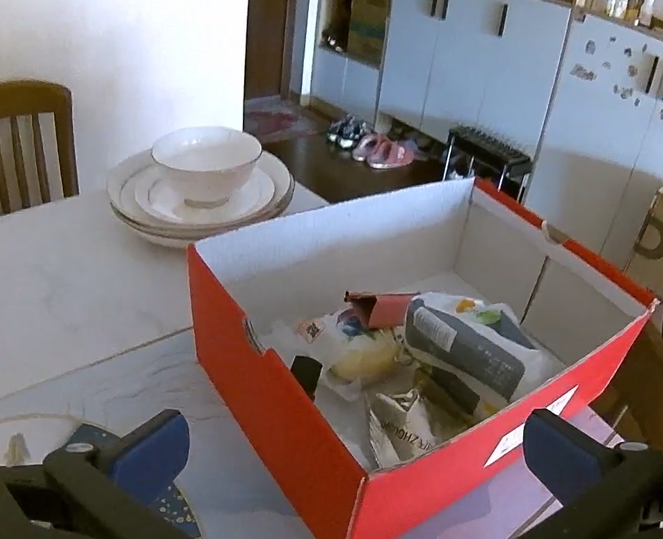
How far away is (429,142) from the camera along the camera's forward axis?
2.604 metres

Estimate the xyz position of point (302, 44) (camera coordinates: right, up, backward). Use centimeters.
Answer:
(-18.7, 139.3, -302.4)

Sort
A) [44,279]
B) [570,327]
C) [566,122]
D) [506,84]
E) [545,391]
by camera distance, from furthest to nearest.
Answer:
1. [506,84]
2. [566,122]
3. [44,279]
4. [570,327]
5. [545,391]

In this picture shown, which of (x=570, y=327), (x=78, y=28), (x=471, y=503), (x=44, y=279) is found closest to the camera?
(x=471, y=503)

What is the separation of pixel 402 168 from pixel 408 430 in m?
2.361

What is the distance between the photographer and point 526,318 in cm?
46.2

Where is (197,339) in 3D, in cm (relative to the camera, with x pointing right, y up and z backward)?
(-10.3, -5.3, -39.0)

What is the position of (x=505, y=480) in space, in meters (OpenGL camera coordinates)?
(0.123, -0.150, -0.336)

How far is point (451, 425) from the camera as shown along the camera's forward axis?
1.069 feet

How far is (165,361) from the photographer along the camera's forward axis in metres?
0.404

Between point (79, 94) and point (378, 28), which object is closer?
point (79, 94)

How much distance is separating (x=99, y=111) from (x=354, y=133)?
68.77 inches

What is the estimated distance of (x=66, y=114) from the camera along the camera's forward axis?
993mm

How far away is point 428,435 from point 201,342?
0.180 m

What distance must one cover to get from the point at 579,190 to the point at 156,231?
72.26 inches

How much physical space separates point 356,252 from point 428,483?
229 mm

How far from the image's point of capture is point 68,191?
1093mm

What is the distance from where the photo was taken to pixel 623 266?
5.896 ft

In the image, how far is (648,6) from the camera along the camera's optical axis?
157.8 centimetres

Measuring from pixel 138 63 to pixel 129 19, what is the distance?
11.7cm

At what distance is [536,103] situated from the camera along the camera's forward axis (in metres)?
1.935

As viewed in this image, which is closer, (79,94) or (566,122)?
(79,94)

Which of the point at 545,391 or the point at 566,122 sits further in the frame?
the point at 566,122
